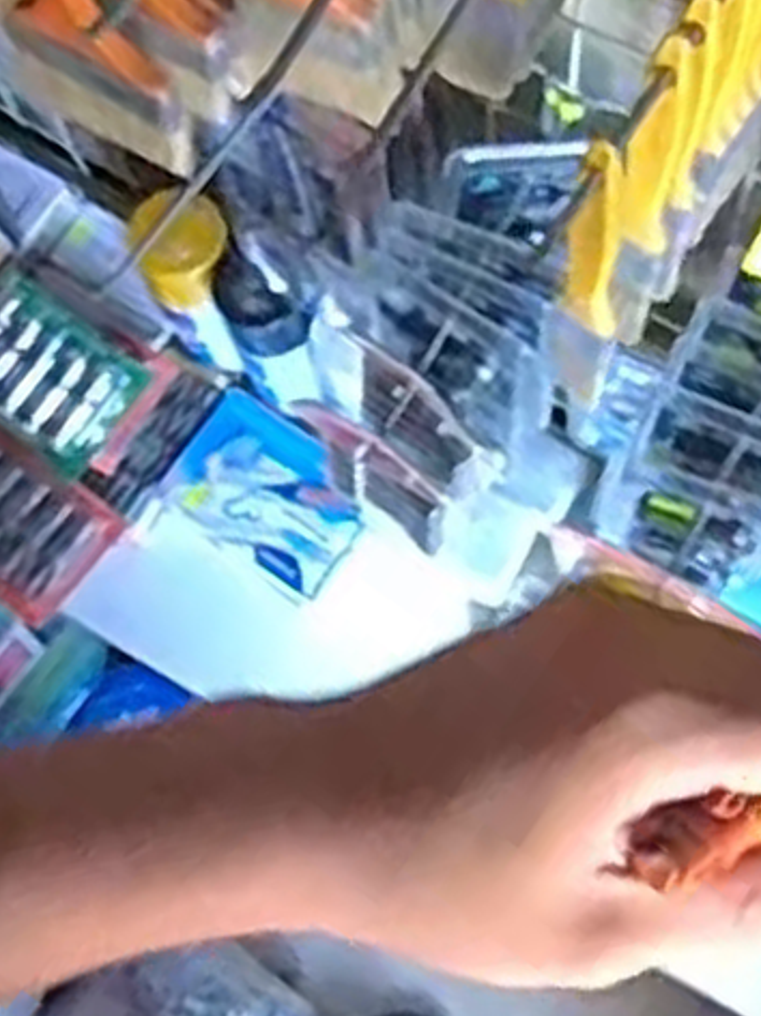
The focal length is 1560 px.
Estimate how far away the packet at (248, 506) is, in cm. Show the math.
Edge pixels: (189, 440), (351, 550)
Physical size ≈ 14.3 cm
Apparent size = sqrt((351 - 189)^2 + (550 - 440)^2) = 196 px
Depth = focal length * physical size / apparent size = 1560 * 14.3 / 196 = 113.8 cm
